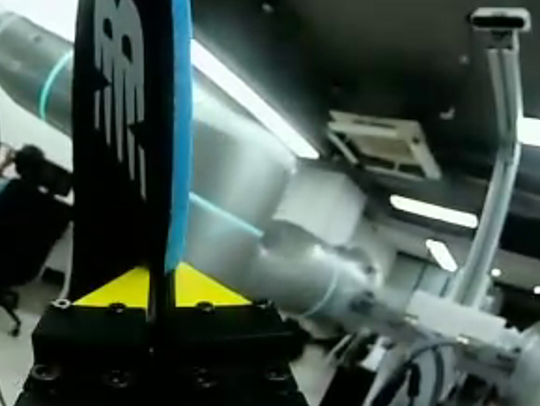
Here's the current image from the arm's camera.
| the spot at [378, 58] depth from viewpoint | 3516 mm. |
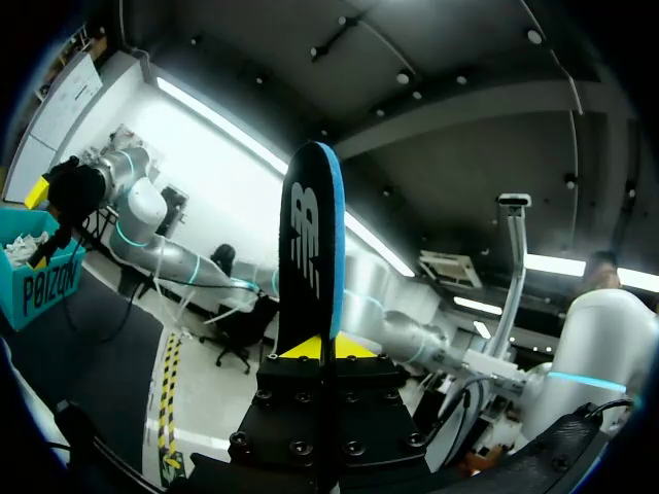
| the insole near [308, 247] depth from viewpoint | 138 mm. |
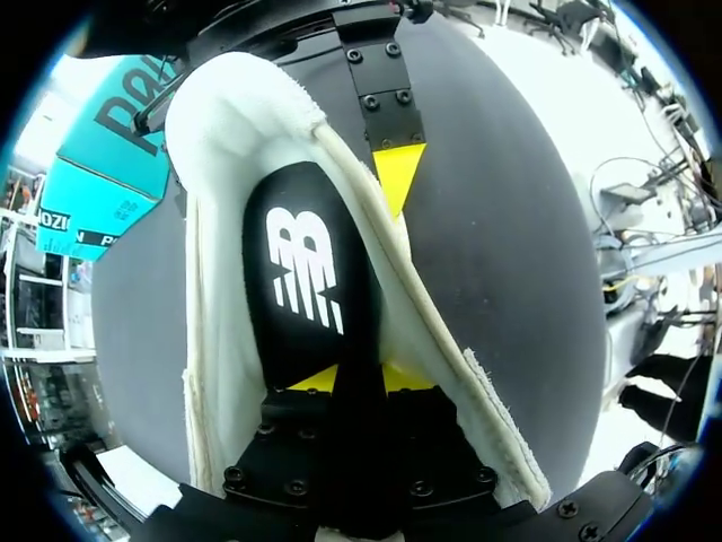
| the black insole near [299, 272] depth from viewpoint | 106 mm. |
